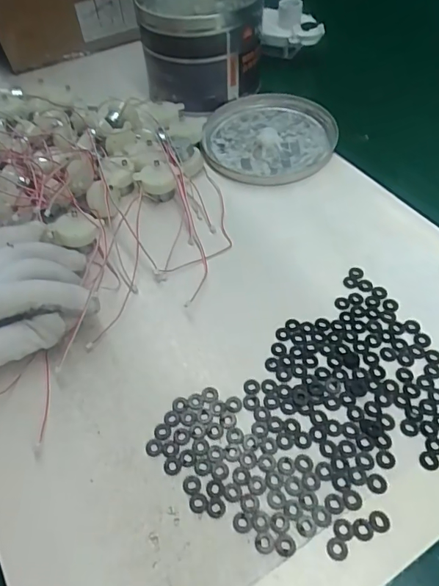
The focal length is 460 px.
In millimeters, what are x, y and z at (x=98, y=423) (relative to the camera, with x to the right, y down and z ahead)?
(-78, 83, 296)

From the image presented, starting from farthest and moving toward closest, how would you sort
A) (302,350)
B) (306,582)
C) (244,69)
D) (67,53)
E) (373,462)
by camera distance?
(67,53)
(244,69)
(302,350)
(373,462)
(306,582)

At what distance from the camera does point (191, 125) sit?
43.5cm

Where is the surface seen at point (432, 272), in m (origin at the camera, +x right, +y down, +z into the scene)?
(0.158, -0.016, 0.358)

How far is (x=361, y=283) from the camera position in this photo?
354 millimetres

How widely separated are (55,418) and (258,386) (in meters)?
0.134

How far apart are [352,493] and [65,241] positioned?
26.5 cm

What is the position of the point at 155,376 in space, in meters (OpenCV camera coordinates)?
(-0.044, 0.057, 0.318)

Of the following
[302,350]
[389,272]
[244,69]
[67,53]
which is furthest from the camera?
[67,53]

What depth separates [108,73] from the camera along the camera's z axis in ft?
1.739

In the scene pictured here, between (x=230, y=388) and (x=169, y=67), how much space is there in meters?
0.322

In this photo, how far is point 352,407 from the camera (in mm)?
300

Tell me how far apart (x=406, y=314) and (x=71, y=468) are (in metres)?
0.246

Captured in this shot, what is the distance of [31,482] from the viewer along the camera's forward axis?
0.913 ft

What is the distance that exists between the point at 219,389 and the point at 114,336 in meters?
0.087

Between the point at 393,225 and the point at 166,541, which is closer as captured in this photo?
the point at 166,541

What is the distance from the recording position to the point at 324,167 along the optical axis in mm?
429

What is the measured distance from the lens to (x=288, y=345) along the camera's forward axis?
32.7cm

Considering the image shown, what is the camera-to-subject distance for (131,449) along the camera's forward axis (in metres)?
0.287

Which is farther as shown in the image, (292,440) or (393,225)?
(393,225)

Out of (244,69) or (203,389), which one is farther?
(244,69)

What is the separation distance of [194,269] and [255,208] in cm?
8.9

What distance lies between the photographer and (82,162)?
40.4cm
